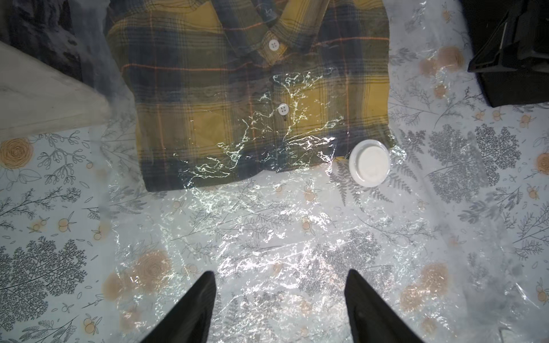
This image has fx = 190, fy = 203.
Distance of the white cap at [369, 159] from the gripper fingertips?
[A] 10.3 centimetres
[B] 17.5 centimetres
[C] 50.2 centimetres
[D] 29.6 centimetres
[B]
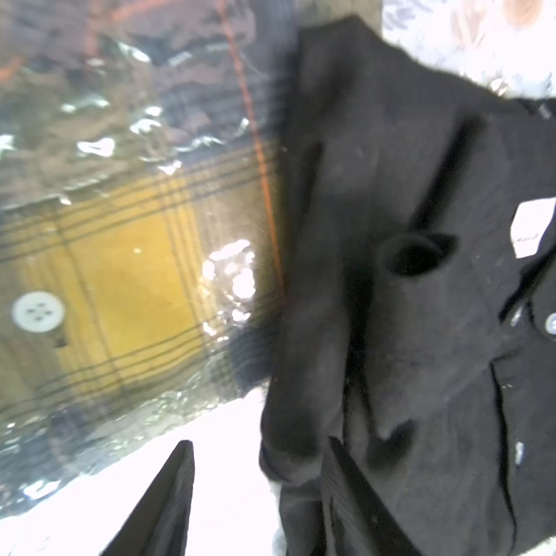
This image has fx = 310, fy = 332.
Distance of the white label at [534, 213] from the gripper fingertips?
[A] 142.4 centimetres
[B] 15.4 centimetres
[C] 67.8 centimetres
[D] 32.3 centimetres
[B]
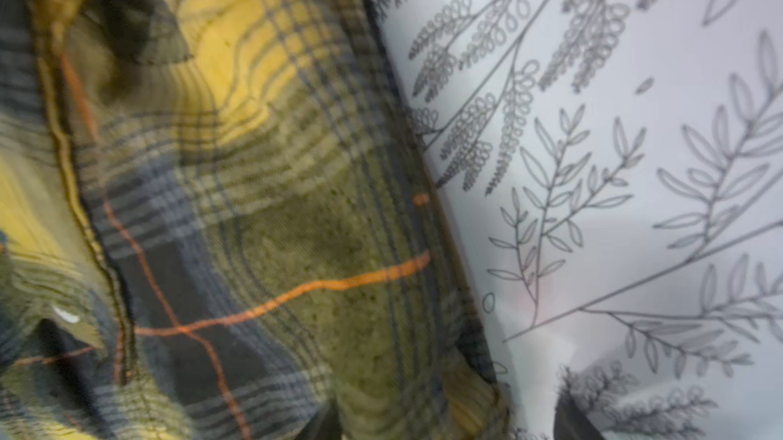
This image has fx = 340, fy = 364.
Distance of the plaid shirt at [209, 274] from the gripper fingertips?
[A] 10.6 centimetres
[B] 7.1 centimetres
[B]
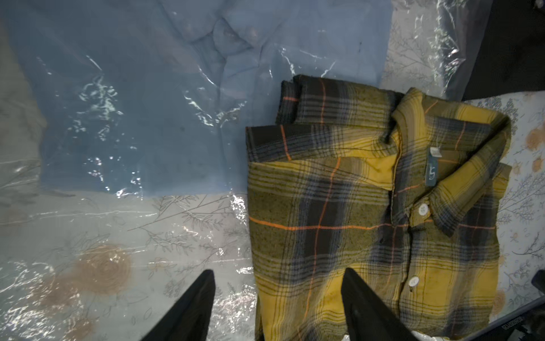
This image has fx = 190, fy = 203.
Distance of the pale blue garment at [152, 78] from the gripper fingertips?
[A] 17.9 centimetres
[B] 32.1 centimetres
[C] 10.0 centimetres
[A]
